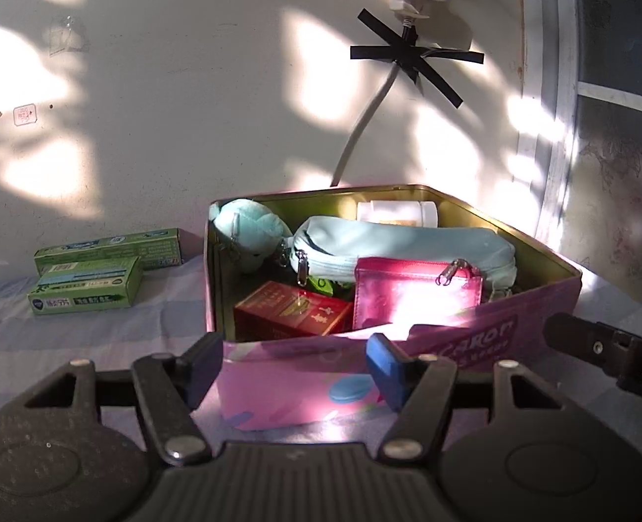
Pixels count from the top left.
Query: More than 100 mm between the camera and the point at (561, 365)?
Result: yes
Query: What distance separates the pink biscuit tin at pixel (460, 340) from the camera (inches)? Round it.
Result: Its depth is about 9 in.
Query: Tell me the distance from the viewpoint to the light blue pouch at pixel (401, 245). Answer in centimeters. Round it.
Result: Somewhere near 35 cm.
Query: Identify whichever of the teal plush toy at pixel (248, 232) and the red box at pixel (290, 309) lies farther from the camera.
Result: It would be the teal plush toy.
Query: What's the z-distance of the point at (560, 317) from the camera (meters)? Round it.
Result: Roughly 0.15 m.
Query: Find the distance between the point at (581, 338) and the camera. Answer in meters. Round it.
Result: 0.13 m, roughly.
